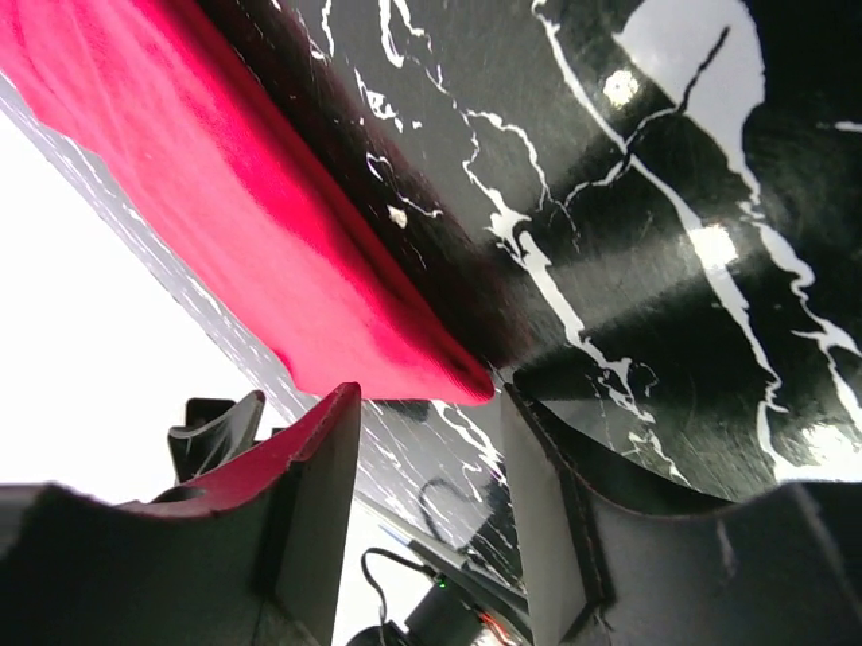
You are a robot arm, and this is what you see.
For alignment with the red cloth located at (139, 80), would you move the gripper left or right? Should be left.
